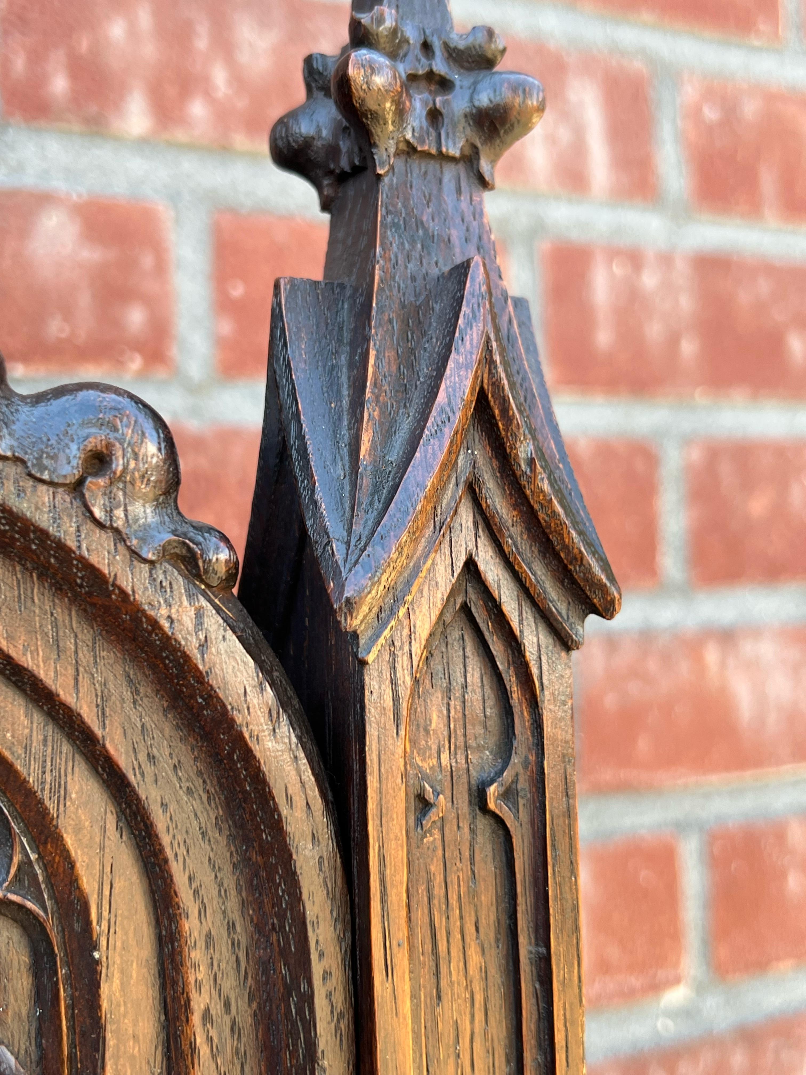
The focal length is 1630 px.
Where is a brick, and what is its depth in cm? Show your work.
Pixel: (256, 280)
Edges: (226, 376), (279, 217)
Size in the image = √((279 − 226)² + (376 − 217)²) = 168 px
Real size ≈ 6.2 cm
Distance from the camera = focal length × real size ÷ size in the image = 1630 × 6.2 ÷ 168 = 60.2 cm
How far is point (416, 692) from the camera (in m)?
0.384
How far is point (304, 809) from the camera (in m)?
0.377
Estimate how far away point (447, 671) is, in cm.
38.8
